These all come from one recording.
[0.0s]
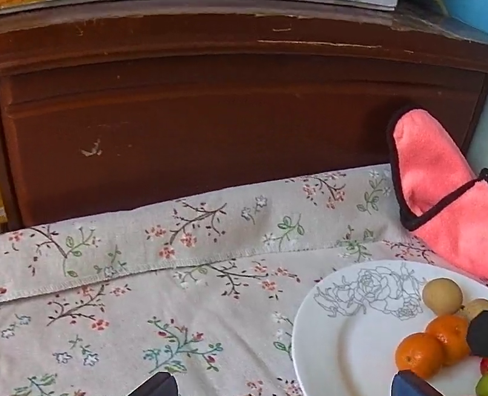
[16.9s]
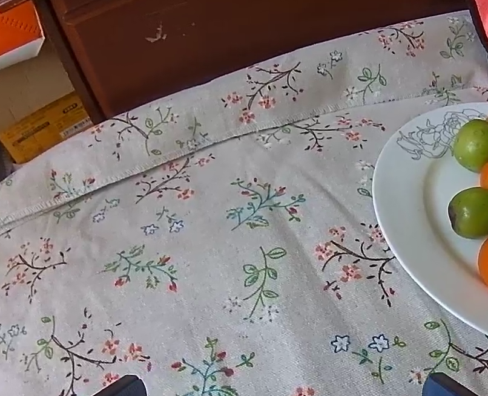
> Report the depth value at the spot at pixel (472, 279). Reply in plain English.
Its depth is about 8.0 inches.
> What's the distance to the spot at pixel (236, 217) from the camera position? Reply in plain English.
It's about 10.8 inches away.
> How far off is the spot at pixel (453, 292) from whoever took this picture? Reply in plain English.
7.6 inches from the camera.
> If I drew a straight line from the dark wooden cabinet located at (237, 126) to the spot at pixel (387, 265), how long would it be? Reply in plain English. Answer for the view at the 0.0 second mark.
I get 6.1 inches.
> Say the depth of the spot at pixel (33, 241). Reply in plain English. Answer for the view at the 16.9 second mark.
About 12.0 inches.
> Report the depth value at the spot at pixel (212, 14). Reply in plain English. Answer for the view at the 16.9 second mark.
I'd estimate 12.3 inches.
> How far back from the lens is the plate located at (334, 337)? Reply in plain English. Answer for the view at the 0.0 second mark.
That's 10.6 inches.
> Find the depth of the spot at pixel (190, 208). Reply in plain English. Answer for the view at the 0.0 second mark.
12.8 inches from the camera.
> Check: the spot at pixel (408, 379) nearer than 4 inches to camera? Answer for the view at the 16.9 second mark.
no
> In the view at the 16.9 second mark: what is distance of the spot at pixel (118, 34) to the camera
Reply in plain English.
Close to 12.1 inches.
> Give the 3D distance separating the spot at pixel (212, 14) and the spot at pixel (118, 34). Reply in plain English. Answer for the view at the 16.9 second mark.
approx 2.7 inches
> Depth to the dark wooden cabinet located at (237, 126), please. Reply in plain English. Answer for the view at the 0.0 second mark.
It's 13.4 inches away.
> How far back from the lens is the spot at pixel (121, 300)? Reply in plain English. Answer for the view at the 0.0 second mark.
I'd estimate 11.6 inches.
